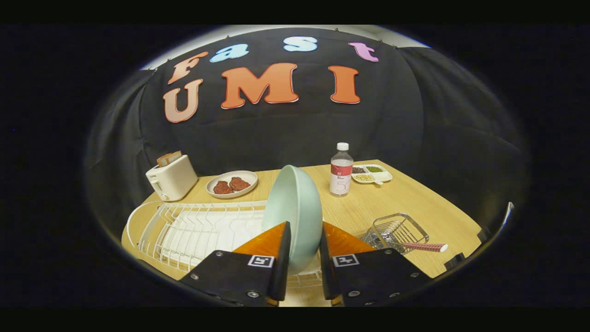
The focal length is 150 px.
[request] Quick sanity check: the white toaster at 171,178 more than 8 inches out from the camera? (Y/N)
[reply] Y
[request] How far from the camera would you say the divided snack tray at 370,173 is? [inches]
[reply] Roughly 20.0 inches
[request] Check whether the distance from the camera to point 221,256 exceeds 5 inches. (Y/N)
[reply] N
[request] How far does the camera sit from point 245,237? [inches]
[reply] Roughly 11.0 inches
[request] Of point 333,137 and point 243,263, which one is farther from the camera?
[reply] Point 333,137
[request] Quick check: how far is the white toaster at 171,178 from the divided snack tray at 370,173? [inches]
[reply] Roughly 28.2 inches
